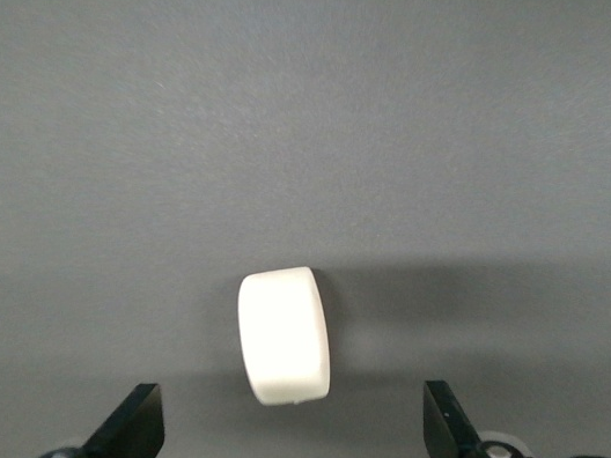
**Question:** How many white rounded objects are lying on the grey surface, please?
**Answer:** Just one

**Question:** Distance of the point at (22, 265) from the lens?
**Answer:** 23.4 cm

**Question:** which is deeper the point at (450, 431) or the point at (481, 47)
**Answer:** The point at (481, 47)

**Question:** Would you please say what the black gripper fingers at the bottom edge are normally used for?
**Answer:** They are normally used for grasping and holding objects.

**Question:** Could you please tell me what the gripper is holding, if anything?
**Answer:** Nothing

